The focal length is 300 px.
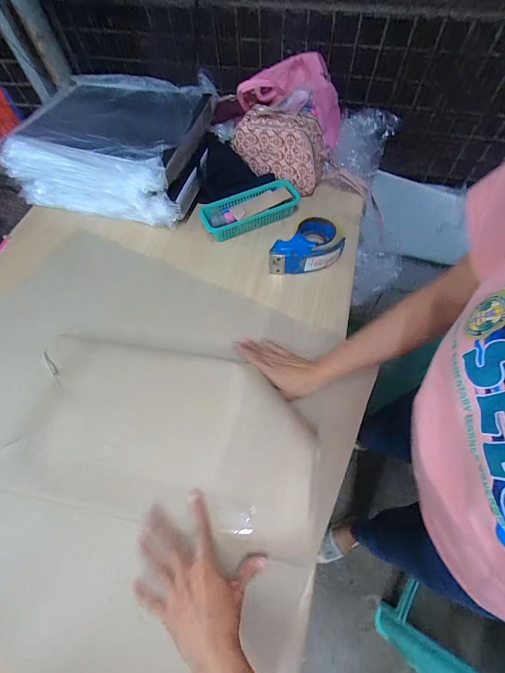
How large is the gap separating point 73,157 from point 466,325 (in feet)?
2.53

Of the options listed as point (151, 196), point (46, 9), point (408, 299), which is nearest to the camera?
point (408, 299)

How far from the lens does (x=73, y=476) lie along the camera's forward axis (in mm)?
446

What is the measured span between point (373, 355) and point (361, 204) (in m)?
0.50

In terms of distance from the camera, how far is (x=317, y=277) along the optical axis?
0.73 meters

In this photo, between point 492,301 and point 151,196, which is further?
point 151,196

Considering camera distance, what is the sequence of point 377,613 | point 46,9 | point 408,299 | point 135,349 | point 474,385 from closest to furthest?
point 474,385 < point 408,299 < point 135,349 < point 46,9 < point 377,613

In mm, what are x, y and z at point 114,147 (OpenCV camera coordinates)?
(-292, -401, 629)

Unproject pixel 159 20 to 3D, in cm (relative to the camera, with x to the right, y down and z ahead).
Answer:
(-22.6, -76.9, 71.7)

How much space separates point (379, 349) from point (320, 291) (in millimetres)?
288

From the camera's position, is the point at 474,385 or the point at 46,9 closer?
the point at 474,385

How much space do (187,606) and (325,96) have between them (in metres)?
0.96

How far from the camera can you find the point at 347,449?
1.592 ft

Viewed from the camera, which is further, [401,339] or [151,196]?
[151,196]

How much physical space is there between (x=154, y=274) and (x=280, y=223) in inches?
12.66

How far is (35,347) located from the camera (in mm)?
596

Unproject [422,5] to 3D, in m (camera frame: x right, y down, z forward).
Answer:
(0.368, -0.720, 0.645)

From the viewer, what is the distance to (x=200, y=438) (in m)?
0.46

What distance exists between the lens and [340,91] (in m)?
0.77

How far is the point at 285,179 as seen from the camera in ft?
2.41

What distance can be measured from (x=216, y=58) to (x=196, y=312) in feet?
2.30

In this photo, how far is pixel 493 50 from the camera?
675 millimetres

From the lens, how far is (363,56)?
747 millimetres
